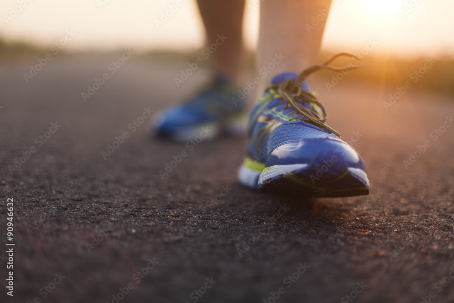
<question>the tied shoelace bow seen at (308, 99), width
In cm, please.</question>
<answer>10.4</answer>
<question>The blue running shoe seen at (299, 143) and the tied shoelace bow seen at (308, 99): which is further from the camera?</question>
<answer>tied shoelace bow</answer>
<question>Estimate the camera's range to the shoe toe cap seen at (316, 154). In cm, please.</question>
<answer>36.9</answer>
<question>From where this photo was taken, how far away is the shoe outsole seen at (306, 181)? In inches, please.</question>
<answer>14.6</answer>
